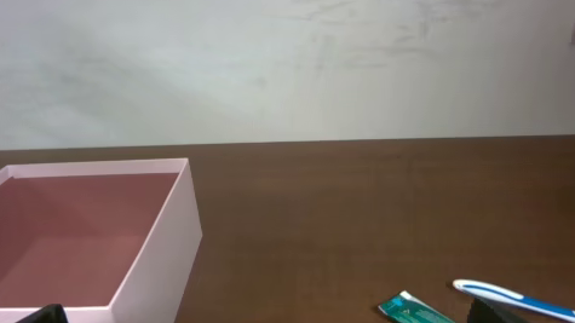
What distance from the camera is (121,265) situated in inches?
14.71

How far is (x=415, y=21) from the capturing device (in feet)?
1.82

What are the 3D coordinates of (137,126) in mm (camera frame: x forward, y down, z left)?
(645, -59, 252)

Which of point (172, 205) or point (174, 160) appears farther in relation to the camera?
point (174, 160)

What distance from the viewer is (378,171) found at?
1.757ft

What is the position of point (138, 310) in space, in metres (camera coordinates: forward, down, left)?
(0.243, 0.096, 0.096)

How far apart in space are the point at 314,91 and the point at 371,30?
114 mm

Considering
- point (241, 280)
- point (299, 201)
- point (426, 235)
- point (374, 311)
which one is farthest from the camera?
point (299, 201)

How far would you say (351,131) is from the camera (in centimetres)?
63.0

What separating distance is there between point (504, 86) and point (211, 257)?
1.567 ft

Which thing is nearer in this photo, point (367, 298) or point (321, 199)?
point (367, 298)

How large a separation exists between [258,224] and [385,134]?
0.29 meters

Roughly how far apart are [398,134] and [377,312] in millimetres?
367

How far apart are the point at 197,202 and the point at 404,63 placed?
1.150 feet

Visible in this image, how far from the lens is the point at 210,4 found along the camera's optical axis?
556 mm

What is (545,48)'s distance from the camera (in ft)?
1.84

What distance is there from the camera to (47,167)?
377 mm

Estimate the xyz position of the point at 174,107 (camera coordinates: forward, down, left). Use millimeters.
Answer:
(627, -88, 182)

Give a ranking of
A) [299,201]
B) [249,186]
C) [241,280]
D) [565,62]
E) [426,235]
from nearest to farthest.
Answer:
1. [241,280]
2. [426,235]
3. [299,201]
4. [249,186]
5. [565,62]

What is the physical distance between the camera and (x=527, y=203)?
449 millimetres

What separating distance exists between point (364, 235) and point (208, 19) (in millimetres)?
374

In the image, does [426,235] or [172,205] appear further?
[426,235]

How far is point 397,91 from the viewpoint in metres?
0.60
